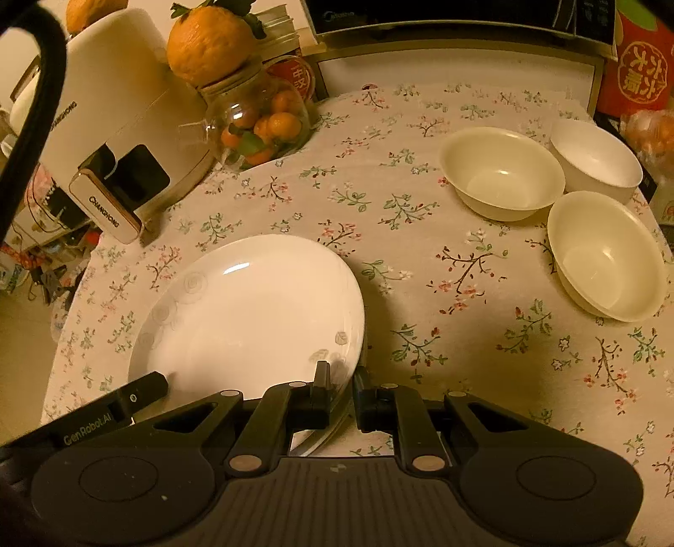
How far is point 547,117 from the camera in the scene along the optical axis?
314mm

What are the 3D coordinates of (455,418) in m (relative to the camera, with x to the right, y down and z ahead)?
(0.031, 0.033, 0.075)

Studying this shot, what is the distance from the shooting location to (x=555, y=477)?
43 mm

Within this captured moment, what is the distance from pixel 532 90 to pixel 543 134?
0.141 m

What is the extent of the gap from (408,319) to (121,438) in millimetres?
202

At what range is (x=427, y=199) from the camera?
279 mm

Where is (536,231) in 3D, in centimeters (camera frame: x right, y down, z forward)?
(17.8, -5.8, 23.6)

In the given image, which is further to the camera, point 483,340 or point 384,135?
point 384,135

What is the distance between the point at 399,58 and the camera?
0.376 m

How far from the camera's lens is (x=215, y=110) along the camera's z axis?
0.315 metres

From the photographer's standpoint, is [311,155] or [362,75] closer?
[311,155]

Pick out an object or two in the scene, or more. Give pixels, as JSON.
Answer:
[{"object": "red box", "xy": [640, 71]}]

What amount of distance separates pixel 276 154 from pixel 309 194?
0.303 ft

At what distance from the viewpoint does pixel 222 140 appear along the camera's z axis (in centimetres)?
35.8

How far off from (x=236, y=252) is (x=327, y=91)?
39.0cm

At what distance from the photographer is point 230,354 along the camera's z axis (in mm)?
198

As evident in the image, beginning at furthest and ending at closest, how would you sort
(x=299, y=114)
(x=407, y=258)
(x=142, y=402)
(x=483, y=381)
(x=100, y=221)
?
1. (x=299, y=114)
2. (x=100, y=221)
3. (x=407, y=258)
4. (x=483, y=381)
5. (x=142, y=402)

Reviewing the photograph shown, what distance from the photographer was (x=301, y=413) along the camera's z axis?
0.092 metres
